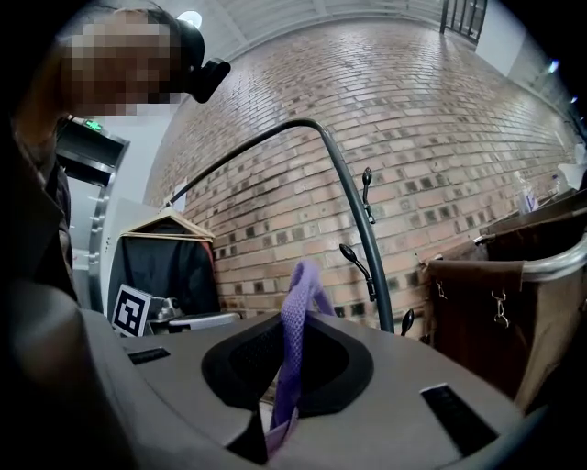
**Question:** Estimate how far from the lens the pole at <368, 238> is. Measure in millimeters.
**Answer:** 235 mm.

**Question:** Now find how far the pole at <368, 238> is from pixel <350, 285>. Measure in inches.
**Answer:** 11 in.

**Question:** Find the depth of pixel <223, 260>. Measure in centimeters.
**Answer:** 65 cm.

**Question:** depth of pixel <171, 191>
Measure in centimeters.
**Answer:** 101 cm.

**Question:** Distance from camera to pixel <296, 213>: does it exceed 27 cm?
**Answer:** Yes.

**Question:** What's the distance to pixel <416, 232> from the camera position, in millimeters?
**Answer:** 387 mm.

